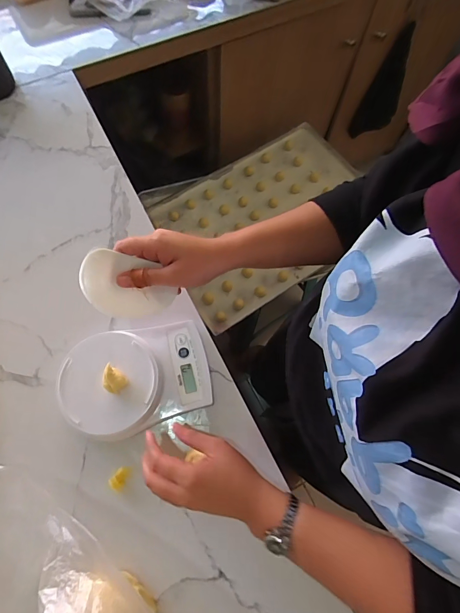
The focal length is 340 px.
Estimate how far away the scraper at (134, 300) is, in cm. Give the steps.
Opposite edges: (78, 273), (173, 301)
Real size ≈ 10.6 cm
Size in the image = √((173 - 78)² + (301 - 273)²) = 99 px
Depth = focal length × real size / size in the image = 340 × 10.6 / 99 = 36.4 cm
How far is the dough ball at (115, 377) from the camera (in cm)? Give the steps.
Opposite edges: (103, 371), (128, 386)
Real size ≈ 3.6 cm
Size in the image = √((128 - 103)² + (386 - 371)²) = 29 px
Depth = focal length × real size / size in the image = 340 × 3.6 / 29 = 42.2 cm
